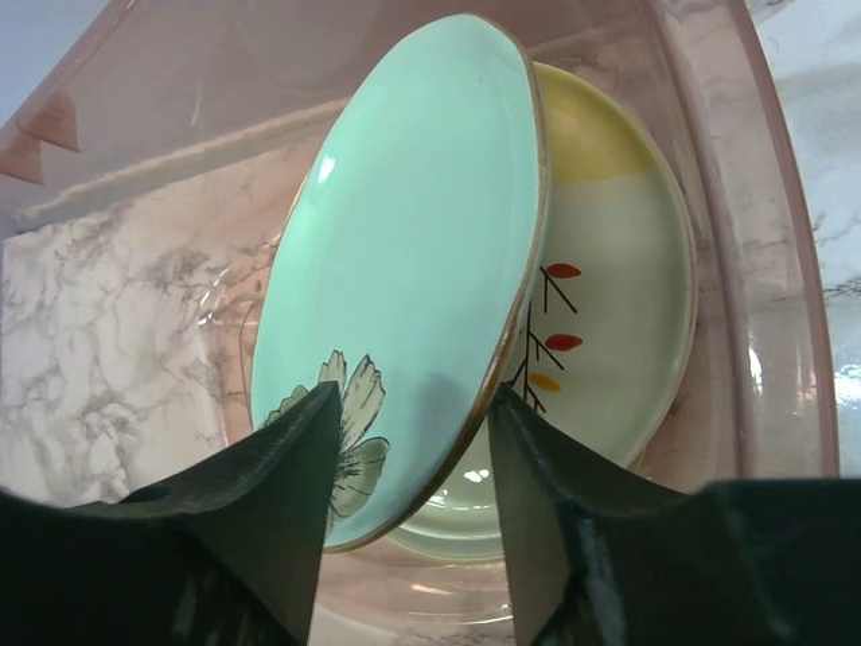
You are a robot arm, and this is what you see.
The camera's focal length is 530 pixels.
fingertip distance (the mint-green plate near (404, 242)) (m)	0.060
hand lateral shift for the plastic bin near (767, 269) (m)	right by 0.146
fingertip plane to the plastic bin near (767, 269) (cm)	7.7
